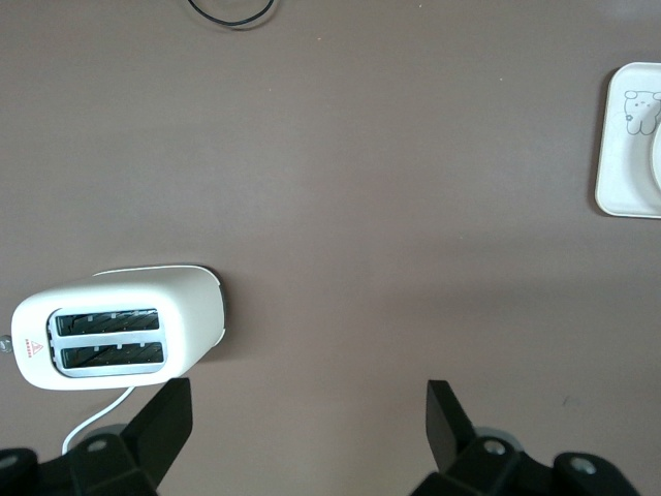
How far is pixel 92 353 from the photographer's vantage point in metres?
0.523

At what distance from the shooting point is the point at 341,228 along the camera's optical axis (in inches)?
24.61

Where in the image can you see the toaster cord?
[89,422]

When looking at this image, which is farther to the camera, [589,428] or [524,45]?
[589,428]

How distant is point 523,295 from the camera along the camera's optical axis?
2.051ft

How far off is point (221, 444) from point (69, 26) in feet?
2.310

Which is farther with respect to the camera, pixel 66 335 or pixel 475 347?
pixel 475 347

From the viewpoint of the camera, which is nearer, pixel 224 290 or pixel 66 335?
pixel 66 335

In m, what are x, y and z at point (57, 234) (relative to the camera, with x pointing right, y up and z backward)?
(-0.446, 0.030, -0.639)

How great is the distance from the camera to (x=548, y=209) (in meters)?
0.612

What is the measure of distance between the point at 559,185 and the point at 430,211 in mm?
201

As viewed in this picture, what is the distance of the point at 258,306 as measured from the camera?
2.100ft

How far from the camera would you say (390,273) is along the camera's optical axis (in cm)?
62.9

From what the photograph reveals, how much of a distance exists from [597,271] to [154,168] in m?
0.711

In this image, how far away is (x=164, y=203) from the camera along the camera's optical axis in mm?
630

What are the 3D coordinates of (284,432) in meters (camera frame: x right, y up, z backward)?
(-0.081, -0.297, -0.657)

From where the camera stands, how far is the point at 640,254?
2.014 ft

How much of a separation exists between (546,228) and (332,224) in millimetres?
332
